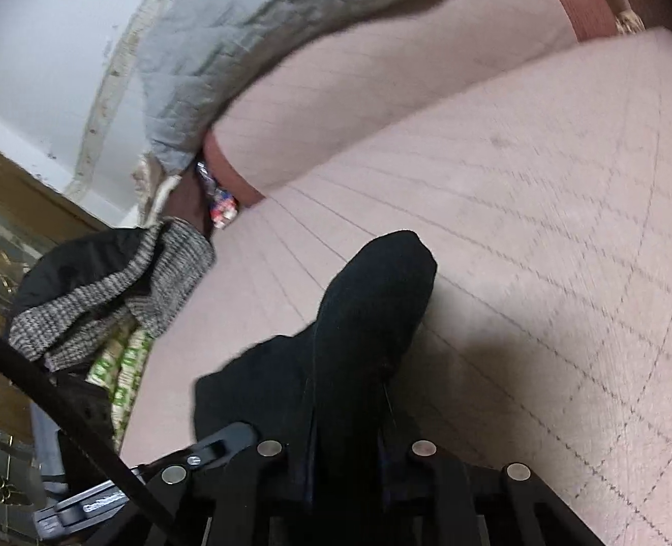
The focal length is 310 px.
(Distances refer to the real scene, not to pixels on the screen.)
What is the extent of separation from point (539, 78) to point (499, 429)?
1.193 feet

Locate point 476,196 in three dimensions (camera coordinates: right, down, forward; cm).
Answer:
(11.1, -6.3, 22.8)

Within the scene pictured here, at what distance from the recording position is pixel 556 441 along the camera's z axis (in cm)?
10.8

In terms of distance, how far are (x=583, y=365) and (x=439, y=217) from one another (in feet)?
0.53

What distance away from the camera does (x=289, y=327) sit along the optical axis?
0.986 feet

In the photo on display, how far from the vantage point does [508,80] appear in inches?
11.38

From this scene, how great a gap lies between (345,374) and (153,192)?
706 mm

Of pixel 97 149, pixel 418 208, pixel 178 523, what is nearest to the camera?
pixel 178 523

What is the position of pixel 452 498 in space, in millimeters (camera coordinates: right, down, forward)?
(27, 51, 54)

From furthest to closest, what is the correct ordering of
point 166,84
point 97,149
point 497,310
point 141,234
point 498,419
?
point 97,149
point 141,234
point 166,84
point 497,310
point 498,419

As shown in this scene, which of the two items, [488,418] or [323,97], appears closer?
[488,418]

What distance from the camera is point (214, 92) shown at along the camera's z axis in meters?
0.46

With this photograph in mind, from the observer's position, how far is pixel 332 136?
1.562 feet

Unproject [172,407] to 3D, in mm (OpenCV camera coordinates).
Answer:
(-247, 195, 389)

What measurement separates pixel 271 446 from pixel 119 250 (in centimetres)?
70.8

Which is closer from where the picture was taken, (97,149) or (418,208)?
(418,208)

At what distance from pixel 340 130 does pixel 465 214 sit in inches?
12.35

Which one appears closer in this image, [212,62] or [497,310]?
[497,310]

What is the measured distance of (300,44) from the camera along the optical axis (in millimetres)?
393

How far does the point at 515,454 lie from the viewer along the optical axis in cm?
11.8

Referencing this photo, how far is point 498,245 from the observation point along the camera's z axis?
7.58 inches

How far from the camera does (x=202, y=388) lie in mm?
195

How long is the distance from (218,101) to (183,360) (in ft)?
1.51
